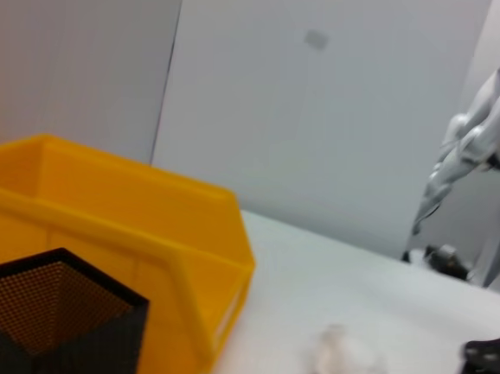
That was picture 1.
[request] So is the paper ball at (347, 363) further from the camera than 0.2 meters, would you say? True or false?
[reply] True.
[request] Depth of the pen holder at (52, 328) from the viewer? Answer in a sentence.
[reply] The distance between the camera and the pen holder at (52, 328) comes out to 0.322 meters.
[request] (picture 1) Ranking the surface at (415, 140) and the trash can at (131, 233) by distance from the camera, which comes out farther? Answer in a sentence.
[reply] For the surface at (415, 140) versus the trash can at (131, 233), the deeper object is the surface at (415, 140).
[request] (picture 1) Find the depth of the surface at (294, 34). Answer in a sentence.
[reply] The z-distance from the camera to the surface at (294, 34) is 0.731 meters.
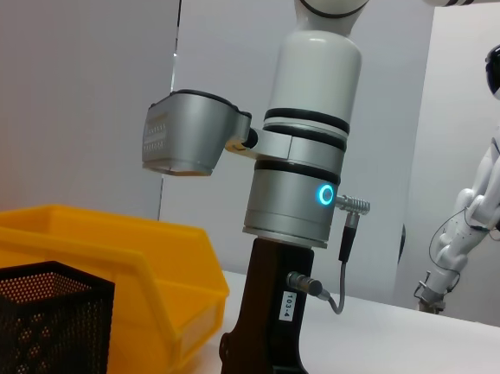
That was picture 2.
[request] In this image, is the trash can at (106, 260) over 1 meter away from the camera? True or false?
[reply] False.
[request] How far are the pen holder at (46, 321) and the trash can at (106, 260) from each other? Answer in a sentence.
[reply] The estimated distance from the trash can at (106, 260) to the pen holder at (46, 321) is 0.102 meters.
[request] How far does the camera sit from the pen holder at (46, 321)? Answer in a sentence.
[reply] From the viewpoint of this photo, the pen holder at (46, 321) is 0.325 meters away.
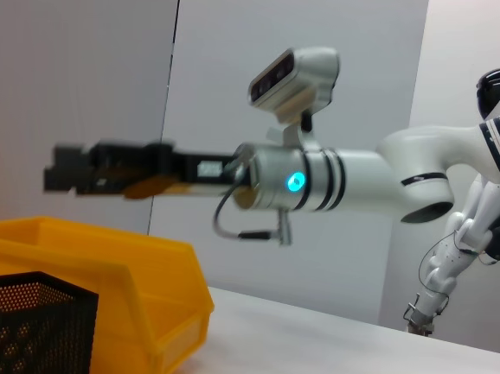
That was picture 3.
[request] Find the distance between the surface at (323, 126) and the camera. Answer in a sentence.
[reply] Seen from the camera, the surface at (323, 126) lies at a depth of 0.851 meters.
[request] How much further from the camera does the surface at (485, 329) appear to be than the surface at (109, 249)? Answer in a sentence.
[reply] With the surface at (109, 249) set to zero depth, the surface at (485, 329) sits at 1.933 meters.
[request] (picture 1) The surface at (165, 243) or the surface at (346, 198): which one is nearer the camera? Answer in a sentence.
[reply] Looking at the surface at (165, 243) and the surface at (346, 198), what sits nearer the lens is the surface at (165, 243).
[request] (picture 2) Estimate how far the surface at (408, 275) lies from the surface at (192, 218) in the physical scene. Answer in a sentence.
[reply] From the surface at (192, 218) to the surface at (408, 275) it is 1.901 meters.
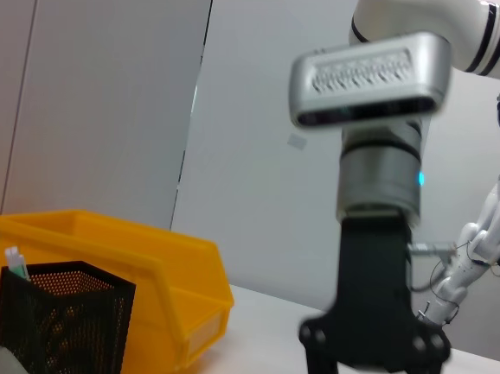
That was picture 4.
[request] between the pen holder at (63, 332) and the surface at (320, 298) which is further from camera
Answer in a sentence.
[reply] Comparing the pen holder at (63, 332) with the surface at (320, 298), the object at greater depth is the surface at (320, 298).
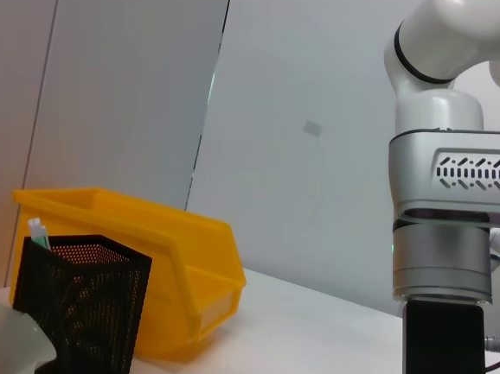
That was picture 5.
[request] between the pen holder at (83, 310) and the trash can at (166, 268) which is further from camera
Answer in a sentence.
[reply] Between the pen holder at (83, 310) and the trash can at (166, 268), the greater distance from the camera belongs to the trash can.
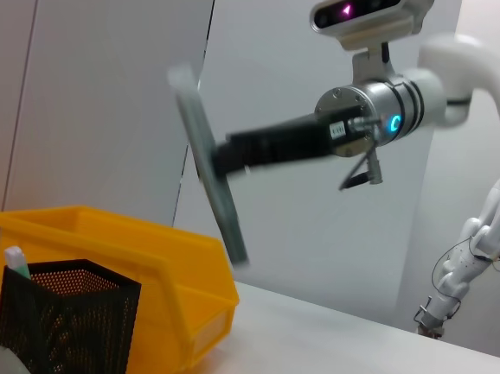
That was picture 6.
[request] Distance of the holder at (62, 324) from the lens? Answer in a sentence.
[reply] From the viewpoint of this photo, the holder at (62, 324) is 0.354 meters away.
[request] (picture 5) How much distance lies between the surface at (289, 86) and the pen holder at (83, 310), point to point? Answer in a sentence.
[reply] The surface at (289, 86) and the pen holder at (83, 310) sit about 0.623 meters from each other.
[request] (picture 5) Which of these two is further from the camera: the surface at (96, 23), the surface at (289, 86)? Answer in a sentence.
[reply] Comparing the surface at (289, 86) and the surface at (96, 23), the more distant object is the surface at (289, 86).
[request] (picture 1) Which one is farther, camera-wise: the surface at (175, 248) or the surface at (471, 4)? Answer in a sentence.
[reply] Of the surface at (175, 248) and the surface at (471, 4), the one with the larger depth is the surface at (471, 4).
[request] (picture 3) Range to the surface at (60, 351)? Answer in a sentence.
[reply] The surface at (60, 351) has a depth from the camera of 0.352 meters.
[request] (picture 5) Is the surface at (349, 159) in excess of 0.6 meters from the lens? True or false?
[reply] True.
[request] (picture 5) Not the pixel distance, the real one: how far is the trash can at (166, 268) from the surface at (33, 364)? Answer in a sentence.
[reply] The segment joining the trash can at (166, 268) and the surface at (33, 364) has a length of 0.158 meters.
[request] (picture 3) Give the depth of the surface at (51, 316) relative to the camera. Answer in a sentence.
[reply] Relative to the camera, the surface at (51, 316) sits at a depth of 0.342 meters.
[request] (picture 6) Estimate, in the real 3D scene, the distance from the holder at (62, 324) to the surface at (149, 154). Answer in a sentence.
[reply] The segment joining the holder at (62, 324) and the surface at (149, 154) has a length of 0.491 meters.
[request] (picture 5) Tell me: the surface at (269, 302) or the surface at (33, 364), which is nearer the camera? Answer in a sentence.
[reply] Of the surface at (269, 302) and the surface at (33, 364), the one in front from the camera's view is the surface at (33, 364).
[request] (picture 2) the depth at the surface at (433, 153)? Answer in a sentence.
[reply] The distance between the camera and the surface at (433, 153) comes out to 2.482 meters.
